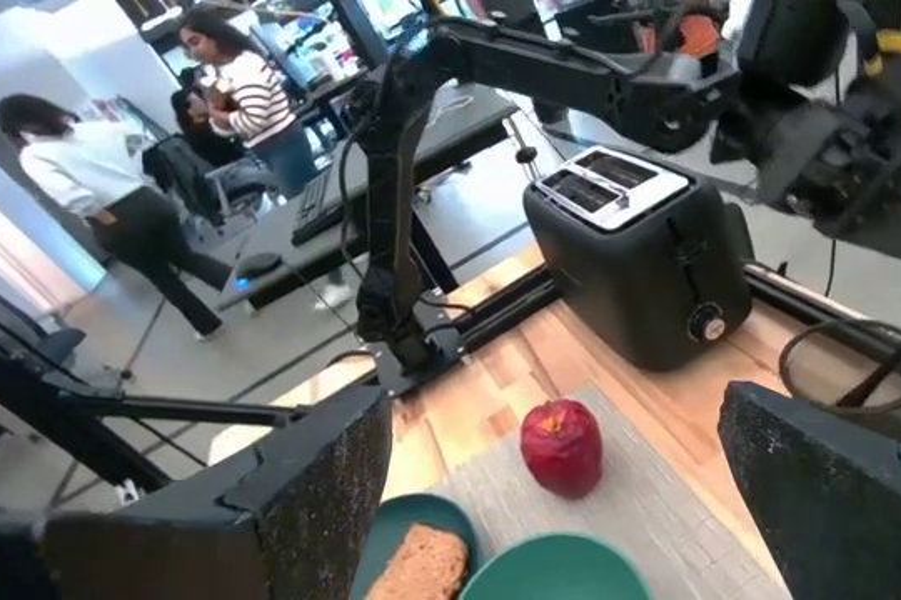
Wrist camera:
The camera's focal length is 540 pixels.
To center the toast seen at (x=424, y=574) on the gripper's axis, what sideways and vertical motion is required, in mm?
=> It's 87 mm to the left and 337 mm down in the gripper's frame.
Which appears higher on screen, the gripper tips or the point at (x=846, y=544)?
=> The gripper tips are higher in the photo.
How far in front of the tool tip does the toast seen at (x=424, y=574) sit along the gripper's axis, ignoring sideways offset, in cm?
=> The toast seen at (x=424, y=574) is 26.9 cm ahead.
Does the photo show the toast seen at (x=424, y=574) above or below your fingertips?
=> In the photo, the toast seen at (x=424, y=574) is below the fingertips.
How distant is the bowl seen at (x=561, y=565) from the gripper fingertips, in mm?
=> Approximately 339 mm.
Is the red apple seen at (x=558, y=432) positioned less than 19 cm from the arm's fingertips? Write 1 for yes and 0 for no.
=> 0
